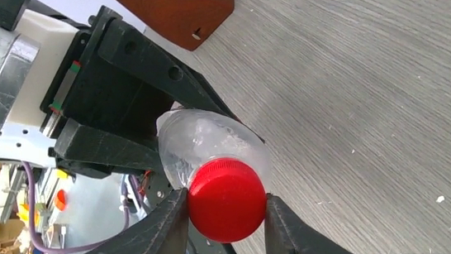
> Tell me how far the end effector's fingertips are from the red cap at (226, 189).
17 mm.
